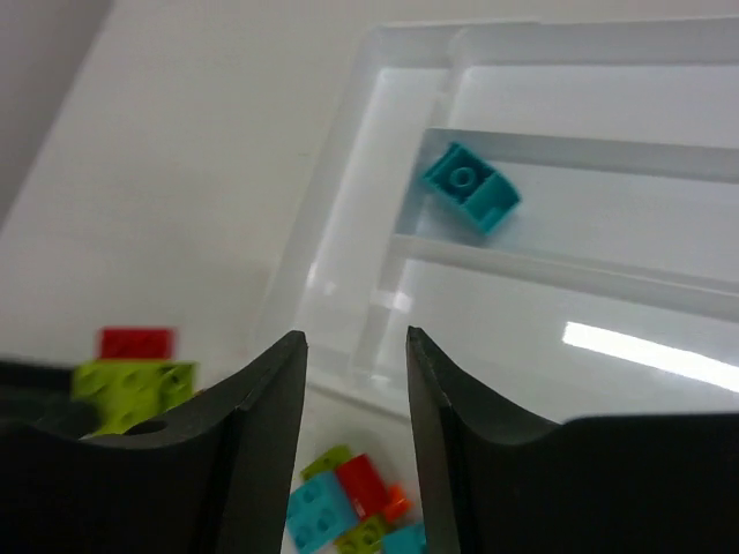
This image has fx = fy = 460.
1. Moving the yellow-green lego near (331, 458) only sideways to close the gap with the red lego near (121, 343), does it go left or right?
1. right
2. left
2
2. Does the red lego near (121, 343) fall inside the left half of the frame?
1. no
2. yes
2
